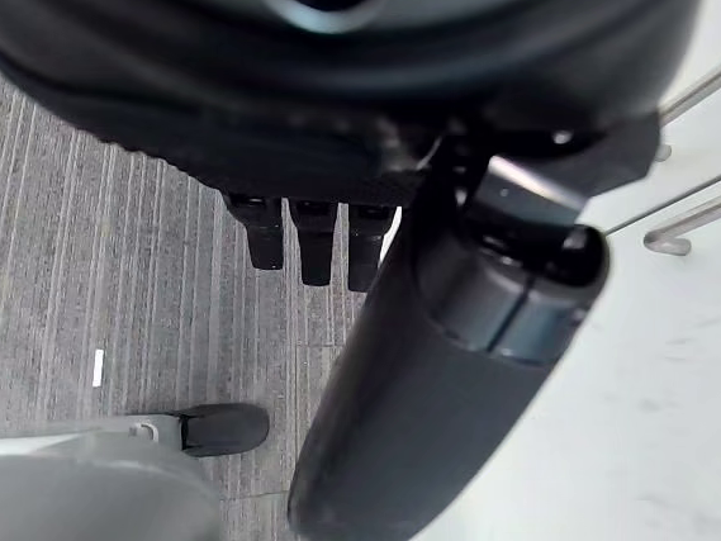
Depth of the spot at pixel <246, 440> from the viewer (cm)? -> ~58 cm
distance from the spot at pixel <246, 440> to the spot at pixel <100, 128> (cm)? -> ~60 cm
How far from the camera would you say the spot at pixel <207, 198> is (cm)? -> ~65 cm
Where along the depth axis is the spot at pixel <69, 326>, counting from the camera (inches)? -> ~22 in
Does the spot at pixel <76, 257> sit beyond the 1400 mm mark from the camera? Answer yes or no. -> no
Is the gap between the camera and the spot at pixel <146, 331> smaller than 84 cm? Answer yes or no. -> yes
